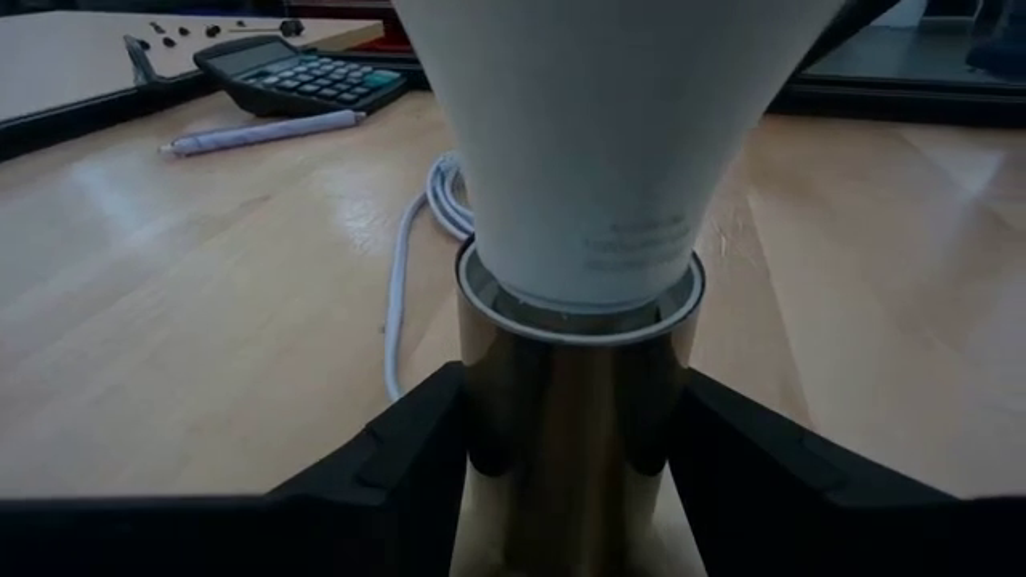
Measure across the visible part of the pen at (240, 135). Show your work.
Actual size ≈ 14.4 cm
Edge pixels: (159, 150), (364, 113)
Size in pixels = √((364 - 159)² + (150 - 113)²) = 208 px
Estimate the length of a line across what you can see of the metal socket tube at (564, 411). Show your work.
Actual size ≈ 3.4 cm
Edge pixels: (466, 404), (669, 420)
Size in pixels = √((669 - 466)² + (420 - 404)²) = 204 px
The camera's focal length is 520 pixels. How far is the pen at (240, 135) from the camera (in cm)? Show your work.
Distance from the camera = focal length × actual size / size in pixels = 520 × 14.4 / 208 = 36.0 cm
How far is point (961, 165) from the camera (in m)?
0.339
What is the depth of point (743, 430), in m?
0.073
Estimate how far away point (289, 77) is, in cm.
43.5
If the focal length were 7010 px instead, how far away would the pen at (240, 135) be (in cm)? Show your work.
Distance from the camera = focal length × actual size / size in pixels = 7010 × 14.4 / 208 = 485.3 cm
